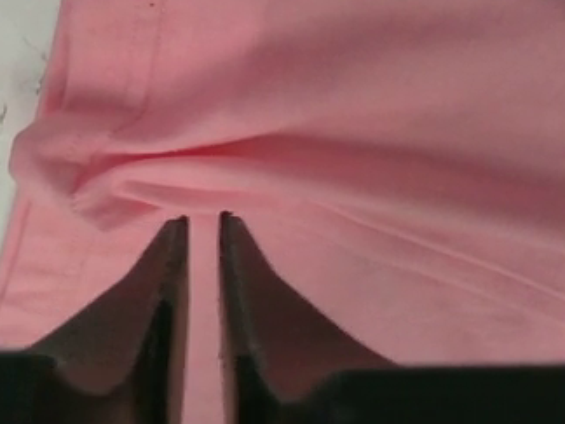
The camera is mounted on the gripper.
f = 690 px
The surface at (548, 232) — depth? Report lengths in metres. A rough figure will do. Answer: 0.21 m
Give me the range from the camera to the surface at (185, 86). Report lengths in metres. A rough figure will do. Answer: 0.18 m
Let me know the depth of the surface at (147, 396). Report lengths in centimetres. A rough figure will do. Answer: 9 cm
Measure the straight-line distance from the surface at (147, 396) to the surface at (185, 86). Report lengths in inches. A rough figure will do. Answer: 4 in
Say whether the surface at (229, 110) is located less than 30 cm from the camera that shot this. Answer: yes
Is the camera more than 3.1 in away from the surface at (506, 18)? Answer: yes
